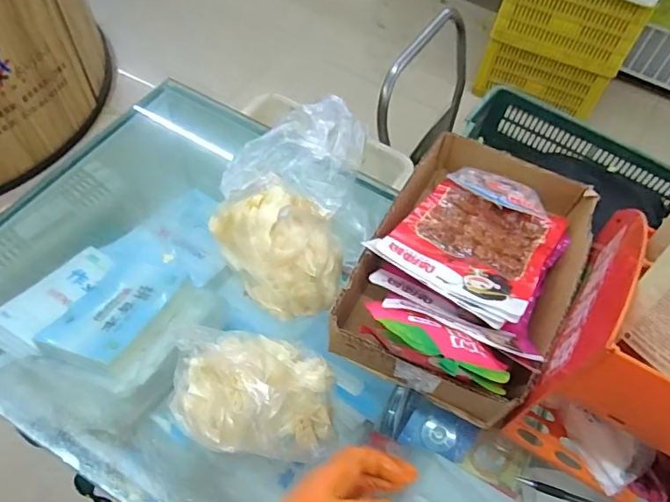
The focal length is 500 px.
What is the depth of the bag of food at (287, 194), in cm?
65.2
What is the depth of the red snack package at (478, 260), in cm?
60.7
